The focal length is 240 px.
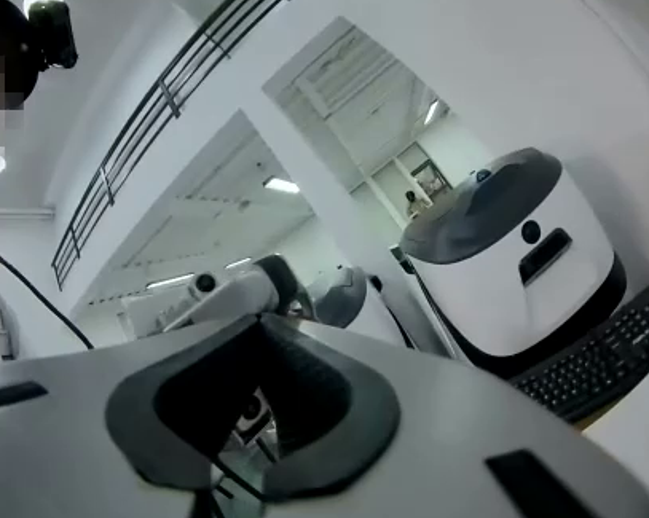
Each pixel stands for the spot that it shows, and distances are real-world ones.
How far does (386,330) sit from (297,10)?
2021 mm

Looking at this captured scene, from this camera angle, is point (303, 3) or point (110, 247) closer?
point (303, 3)

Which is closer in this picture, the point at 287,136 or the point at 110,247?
the point at 287,136

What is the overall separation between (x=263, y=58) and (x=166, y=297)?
6.061 ft

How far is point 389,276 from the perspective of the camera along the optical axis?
1.357m

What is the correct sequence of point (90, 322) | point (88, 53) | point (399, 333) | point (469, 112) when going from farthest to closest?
point (90, 322)
point (88, 53)
point (469, 112)
point (399, 333)

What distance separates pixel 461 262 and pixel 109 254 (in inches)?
127.62

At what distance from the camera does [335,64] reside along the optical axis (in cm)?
184.7

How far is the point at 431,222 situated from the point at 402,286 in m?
0.714

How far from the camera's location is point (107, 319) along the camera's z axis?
3179 millimetres

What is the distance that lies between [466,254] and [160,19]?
3963 mm

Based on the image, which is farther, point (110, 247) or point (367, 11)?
point (110, 247)

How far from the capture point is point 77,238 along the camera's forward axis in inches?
95.10

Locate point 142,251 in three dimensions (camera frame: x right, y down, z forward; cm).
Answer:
(-229.5, -0.1, 256.9)

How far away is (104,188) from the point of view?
7.057ft

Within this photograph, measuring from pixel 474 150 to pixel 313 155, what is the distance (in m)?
5.180

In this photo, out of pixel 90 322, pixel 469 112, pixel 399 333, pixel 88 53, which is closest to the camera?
pixel 399 333

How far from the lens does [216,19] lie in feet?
4.750

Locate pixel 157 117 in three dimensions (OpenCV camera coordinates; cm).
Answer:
(-168.0, -141.1, 178.7)

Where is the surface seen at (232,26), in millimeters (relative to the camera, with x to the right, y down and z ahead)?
(-742, -2100, 1444)

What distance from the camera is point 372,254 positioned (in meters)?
1.369

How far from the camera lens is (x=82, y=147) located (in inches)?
90.05

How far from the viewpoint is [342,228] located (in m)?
1.395
